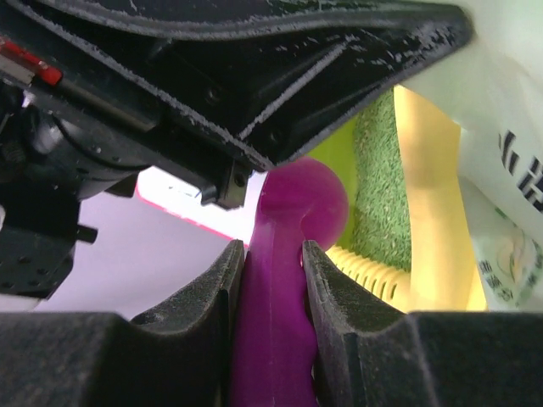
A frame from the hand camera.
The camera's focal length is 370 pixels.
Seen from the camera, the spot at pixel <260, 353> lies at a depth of 89 millimetres.
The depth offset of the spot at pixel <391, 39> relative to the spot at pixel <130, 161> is -54 millimetres.
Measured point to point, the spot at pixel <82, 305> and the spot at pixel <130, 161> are 674 millimetres apart.
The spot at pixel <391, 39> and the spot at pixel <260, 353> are 95 millimetres apart.
